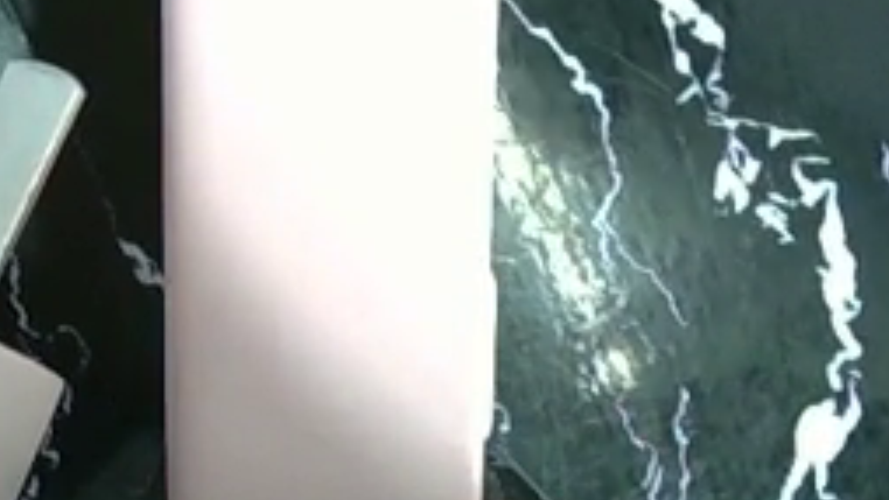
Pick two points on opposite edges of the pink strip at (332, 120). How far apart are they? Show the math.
Actual size: about 2.7 cm
Edge pixels: (162, 120), (491, 120)
Apparent size = 491 - 162 = 329 px
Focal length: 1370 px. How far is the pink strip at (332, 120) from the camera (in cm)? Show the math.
Distance = focal length * actual size / apparent size = 1370 * 2.7 / 329 = 11.2 cm
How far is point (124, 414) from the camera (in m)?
0.15
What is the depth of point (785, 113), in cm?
18.3
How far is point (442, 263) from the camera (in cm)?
11.6
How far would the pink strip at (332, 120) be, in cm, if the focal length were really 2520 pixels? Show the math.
Distance = focal length * actual size / apparent size = 2520 * 2.7 / 329 = 20.7 cm
